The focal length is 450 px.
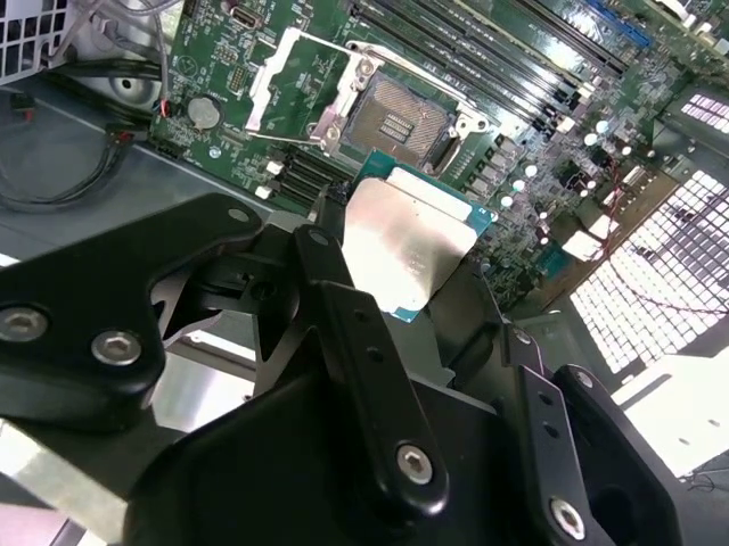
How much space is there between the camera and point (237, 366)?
0.209 meters

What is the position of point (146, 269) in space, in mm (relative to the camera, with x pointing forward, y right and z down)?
(78, -38, 0)

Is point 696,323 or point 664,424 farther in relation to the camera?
point 664,424

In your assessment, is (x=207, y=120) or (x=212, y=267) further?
(x=207, y=120)

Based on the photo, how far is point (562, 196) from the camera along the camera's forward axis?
1.044 ft

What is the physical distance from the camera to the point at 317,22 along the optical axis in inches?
10.25

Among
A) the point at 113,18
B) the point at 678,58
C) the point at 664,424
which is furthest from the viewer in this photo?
the point at 664,424

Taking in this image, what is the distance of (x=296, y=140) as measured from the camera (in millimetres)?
298

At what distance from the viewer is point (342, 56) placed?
27.0 centimetres

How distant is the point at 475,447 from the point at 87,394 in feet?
0.205

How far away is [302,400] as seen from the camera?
0.073 metres

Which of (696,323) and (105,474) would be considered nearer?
(105,474)

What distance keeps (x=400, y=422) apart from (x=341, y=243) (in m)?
0.063

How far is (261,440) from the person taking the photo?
63mm

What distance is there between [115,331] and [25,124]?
0.872ft

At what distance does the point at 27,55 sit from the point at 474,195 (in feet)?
0.919

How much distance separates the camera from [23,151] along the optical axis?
0.787 feet

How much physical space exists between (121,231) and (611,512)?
11.0cm

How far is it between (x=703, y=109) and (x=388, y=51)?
0.607 feet

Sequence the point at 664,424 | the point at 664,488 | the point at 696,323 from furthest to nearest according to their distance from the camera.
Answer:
the point at 664,424 > the point at 696,323 > the point at 664,488

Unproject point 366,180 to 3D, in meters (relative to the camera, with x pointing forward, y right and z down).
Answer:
(0.135, 0.001, -0.027)

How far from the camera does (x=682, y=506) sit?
0.082 meters

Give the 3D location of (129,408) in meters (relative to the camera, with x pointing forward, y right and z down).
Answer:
(0.060, -0.031, 0.019)
